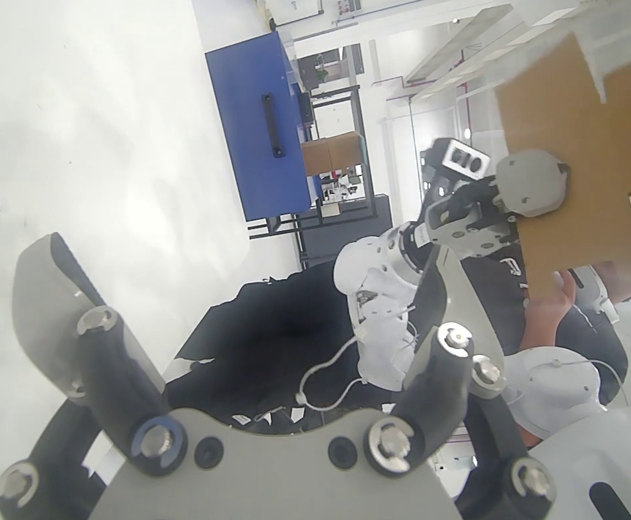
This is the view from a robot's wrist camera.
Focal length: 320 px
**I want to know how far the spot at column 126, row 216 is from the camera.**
30.1 cm, roughly.

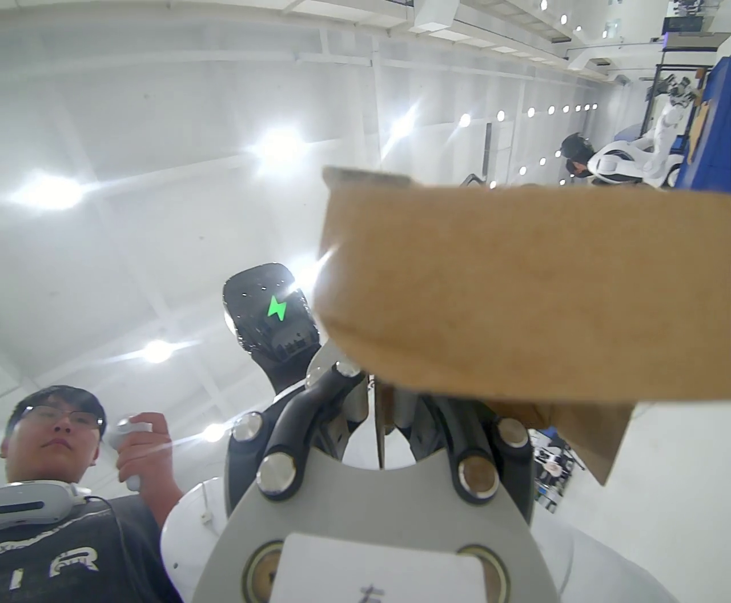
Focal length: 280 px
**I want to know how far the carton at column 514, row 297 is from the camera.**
6.5 cm, roughly.

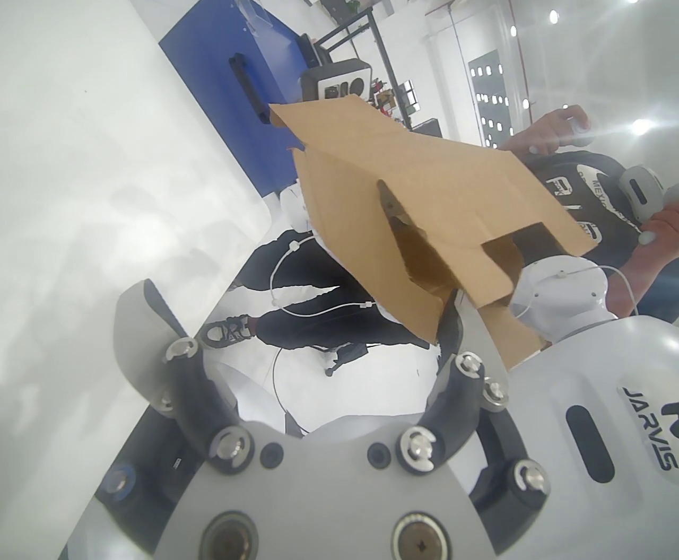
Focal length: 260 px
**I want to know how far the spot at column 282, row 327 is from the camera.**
92.6 cm, roughly.

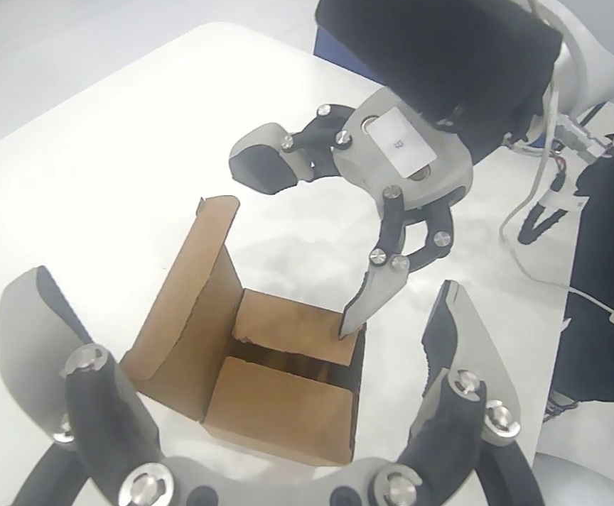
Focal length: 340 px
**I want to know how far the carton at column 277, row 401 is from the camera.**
16.6 cm, roughly.

